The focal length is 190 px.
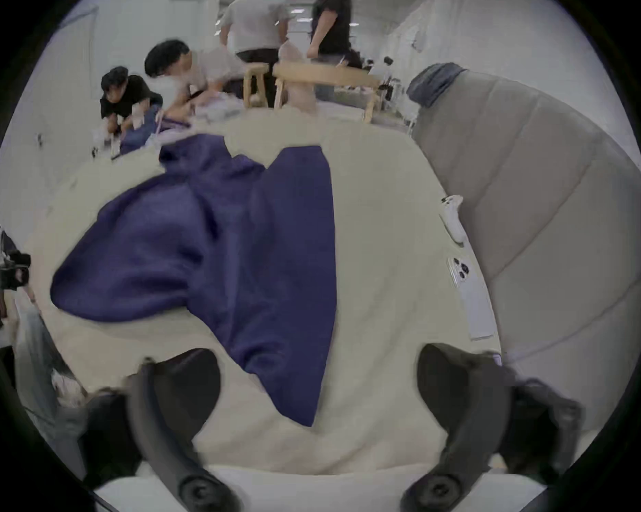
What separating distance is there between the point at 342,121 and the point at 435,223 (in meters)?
0.627

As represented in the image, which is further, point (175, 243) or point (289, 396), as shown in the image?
point (175, 243)

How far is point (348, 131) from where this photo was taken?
62.7 cm

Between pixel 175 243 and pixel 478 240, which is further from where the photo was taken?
pixel 478 240

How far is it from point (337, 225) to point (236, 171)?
232mm

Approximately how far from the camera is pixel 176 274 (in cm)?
20.8

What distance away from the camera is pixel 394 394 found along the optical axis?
18.5 cm

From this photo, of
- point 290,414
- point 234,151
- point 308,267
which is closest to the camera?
point 290,414

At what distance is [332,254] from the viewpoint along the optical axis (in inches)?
11.35

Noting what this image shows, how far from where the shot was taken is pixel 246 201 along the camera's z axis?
1.010ft

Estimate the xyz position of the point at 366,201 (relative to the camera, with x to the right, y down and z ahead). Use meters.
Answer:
(0.092, -0.109, 0.375)

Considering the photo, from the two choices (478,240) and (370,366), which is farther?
(478,240)

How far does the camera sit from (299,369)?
7.43 inches

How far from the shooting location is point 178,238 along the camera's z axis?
0.758 feet

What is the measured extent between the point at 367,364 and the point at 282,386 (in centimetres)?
10.1

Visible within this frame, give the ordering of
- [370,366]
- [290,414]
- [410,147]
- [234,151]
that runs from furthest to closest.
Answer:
1. [410,147]
2. [234,151]
3. [370,366]
4. [290,414]

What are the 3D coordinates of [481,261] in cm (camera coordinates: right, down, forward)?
(32.7, 1.1, 30.7)

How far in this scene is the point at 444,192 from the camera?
465 millimetres

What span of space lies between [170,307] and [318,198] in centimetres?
30.4

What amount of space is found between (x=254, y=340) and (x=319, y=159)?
42.0cm

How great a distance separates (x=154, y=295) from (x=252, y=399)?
0.594 ft

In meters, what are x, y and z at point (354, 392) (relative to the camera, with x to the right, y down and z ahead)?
(0.039, 0.156, 0.185)

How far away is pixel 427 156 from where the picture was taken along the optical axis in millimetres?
563
